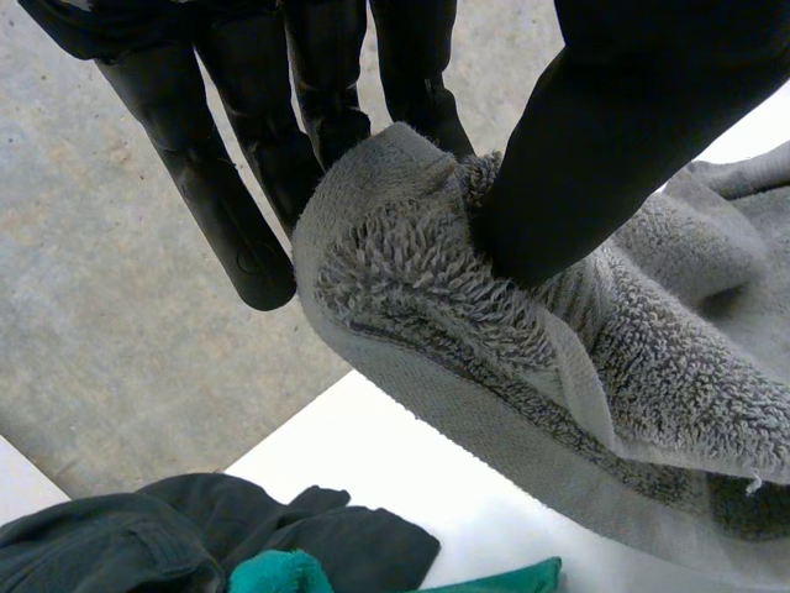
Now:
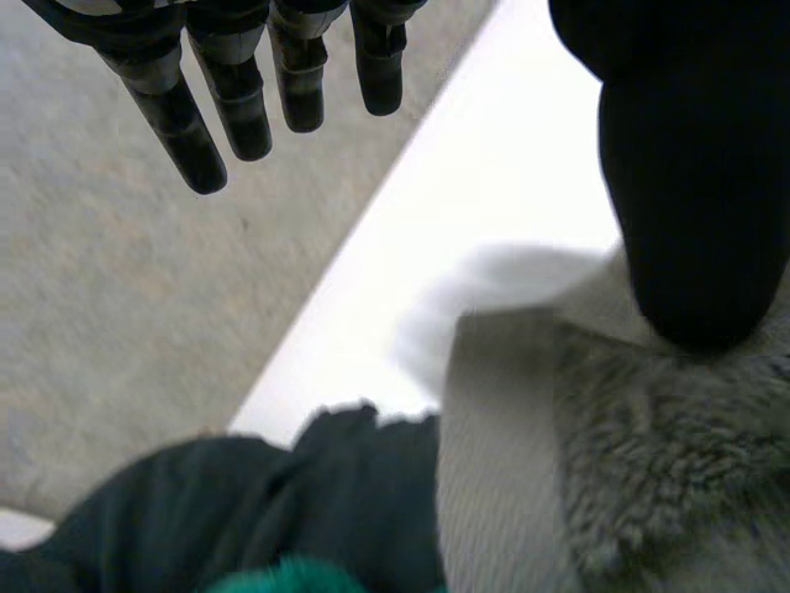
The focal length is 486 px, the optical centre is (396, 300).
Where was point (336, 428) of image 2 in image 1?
[322, 499]
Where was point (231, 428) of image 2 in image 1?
[226, 472]
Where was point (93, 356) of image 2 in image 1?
[154, 384]
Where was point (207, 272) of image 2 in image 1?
[257, 352]
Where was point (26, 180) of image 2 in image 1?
[168, 255]
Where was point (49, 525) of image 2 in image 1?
[68, 500]
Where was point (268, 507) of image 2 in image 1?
[277, 530]
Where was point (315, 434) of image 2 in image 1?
[308, 498]
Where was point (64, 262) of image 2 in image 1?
[166, 314]
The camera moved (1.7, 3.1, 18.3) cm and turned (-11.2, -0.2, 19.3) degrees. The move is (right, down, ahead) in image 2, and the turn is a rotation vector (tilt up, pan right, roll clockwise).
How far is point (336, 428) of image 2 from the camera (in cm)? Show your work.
In image 1: (322, 499)
Lens distortion: small
With the camera's turn undone = (322, 499) rotated by (11.2, 0.2, -19.3) degrees = (379, 408)
Shift in x = 379 - 336 = 43 px
Pixels from centre = 379 - 396 = -17 px
Depth = (focal length * move right - pixels from centre * move ahead) / shift = (486 * 1.7 - (-17) * 18.3) / 43 = (826.2 - (-311.1)) / 43 = 1137.3 / 43 = 26.4 cm
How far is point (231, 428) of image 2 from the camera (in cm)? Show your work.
In image 1: (226, 472)
Lens distortion: small
With the camera's turn undone = (226, 472) rotated by (11.2, 0.2, -19.3) degrees = (285, 415)
Shift in x = 285 - 231 = 54 px
Pixels from centre = 285 - 396 = -111 px
Depth = (focal length * move right - pixels from centre * move ahead) / shift = (486 * 1.7 - (-111) * 18.3) / 54 = (826.2 - (-2031.3)) / 54 = 2857.5 / 54 = 52.9 cm
